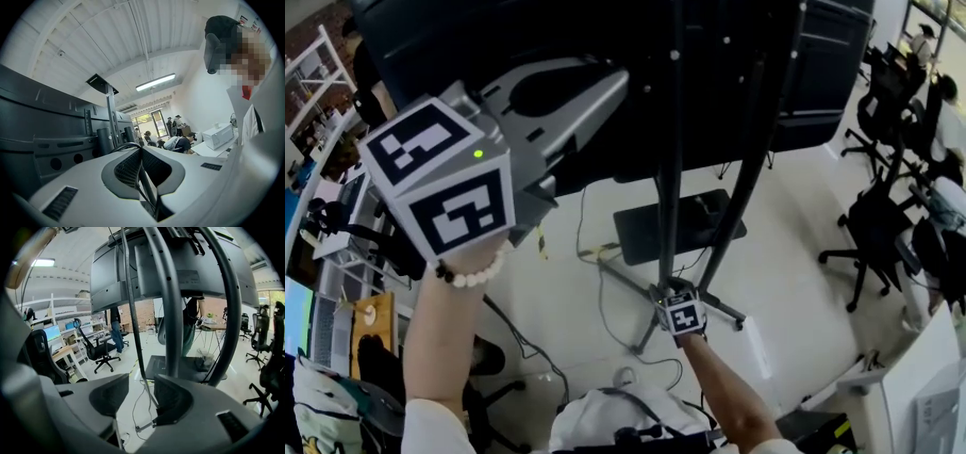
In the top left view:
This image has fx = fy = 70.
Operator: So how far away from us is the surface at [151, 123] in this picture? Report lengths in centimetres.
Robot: Estimated at 483.2 centimetres.
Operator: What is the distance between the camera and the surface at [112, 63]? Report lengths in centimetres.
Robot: Maybe 128.5 centimetres.
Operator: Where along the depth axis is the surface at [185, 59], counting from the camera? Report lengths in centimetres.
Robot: I'd estimate 160.7 centimetres.
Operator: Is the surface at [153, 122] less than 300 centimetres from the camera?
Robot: no
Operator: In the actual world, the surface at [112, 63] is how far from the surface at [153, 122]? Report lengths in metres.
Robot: It's about 4.323 metres.
